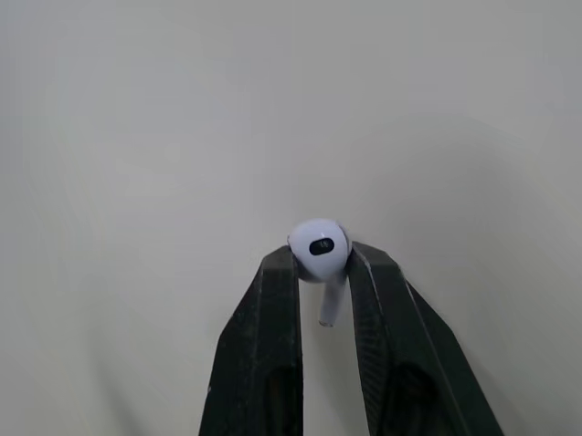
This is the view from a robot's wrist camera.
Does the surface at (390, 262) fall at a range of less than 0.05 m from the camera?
no
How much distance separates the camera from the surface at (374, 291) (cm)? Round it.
7 cm or so.
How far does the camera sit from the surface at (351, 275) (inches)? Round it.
Approximately 4 in.
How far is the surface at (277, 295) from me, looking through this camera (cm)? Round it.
Close to 7 cm.
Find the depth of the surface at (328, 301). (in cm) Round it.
Depth: 10 cm.
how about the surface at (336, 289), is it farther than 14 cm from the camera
no
